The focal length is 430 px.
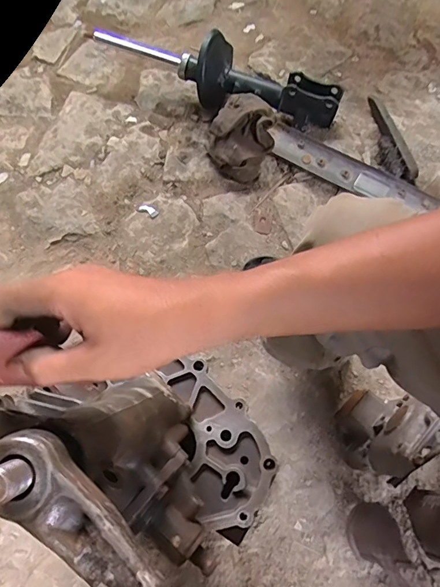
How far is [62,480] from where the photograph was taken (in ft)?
0.801

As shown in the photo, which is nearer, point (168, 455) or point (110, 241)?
point (168, 455)

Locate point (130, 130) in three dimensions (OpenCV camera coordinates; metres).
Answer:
(-0.211, -0.384, 1.025)

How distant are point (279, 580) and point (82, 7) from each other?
140.3 cm

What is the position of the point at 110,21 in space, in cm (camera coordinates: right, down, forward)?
(-29.1, -72.1, 114.9)

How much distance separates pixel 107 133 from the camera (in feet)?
3.341

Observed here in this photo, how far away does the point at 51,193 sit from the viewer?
0.963 m

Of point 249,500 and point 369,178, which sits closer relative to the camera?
point 249,500

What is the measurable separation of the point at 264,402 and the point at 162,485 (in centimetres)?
38.9

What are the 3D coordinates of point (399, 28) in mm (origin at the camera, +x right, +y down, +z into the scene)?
(451, -666, 1088)

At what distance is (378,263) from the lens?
10.35 inches

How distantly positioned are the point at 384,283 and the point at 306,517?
0.582 m

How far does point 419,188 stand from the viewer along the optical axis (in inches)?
36.78

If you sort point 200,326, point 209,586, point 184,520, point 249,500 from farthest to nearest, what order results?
point 209,586 > point 249,500 > point 184,520 > point 200,326

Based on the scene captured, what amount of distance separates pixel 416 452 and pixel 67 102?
104.2 centimetres

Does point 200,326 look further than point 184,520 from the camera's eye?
No

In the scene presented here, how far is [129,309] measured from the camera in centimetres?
24.4

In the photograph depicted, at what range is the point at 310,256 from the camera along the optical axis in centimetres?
27.0

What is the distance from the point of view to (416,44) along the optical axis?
1083mm

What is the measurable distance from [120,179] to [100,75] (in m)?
0.326

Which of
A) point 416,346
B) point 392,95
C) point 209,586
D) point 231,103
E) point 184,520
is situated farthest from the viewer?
point 392,95

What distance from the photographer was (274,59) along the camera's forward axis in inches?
41.35
